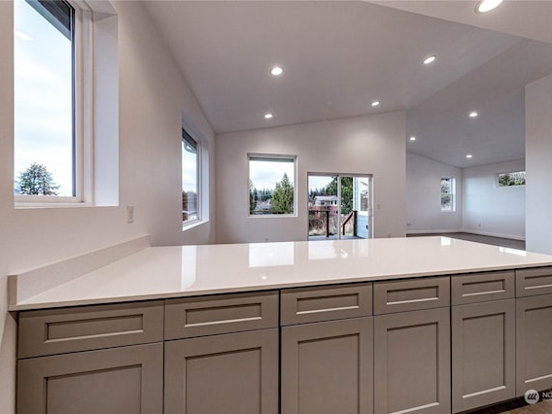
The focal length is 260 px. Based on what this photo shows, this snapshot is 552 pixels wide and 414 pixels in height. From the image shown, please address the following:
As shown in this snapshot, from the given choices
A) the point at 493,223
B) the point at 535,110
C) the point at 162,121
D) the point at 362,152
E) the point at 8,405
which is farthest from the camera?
the point at 493,223

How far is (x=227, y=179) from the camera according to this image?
5.80 meters

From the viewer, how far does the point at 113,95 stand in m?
1.49

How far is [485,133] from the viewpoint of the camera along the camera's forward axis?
6762 mm

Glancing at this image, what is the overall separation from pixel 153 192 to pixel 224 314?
1.38 metres

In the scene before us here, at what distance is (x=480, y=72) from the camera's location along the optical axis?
13.9 feet

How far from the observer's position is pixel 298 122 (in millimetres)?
5840

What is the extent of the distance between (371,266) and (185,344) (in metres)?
0.94

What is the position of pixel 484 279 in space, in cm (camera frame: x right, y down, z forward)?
(111, 38, 133)

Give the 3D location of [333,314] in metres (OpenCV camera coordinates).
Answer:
(0.26, 0.48, 1.15)

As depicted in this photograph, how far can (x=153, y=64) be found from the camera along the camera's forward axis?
6.98 feet

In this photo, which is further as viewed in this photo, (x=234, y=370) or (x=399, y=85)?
(x=399, y=85)

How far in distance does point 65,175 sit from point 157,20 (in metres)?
1.58

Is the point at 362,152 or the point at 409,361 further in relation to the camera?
the point at 362,152

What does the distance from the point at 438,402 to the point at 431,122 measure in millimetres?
7112

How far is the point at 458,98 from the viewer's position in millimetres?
5165

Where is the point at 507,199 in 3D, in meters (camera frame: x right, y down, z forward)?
(7.87, -0.24, 8.44)

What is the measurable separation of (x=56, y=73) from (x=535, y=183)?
569cm

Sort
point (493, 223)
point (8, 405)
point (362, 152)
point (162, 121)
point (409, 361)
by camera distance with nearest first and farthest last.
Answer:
1. point (8, 405)
2. point (409, 361)
3. point (162, 121)
4. point (362, 152)
5. point (493, 223)

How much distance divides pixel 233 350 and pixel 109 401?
0.46m

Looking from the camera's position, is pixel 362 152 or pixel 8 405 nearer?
pixel 8 405

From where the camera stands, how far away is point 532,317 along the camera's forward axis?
1.39 m

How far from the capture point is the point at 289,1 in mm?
2084
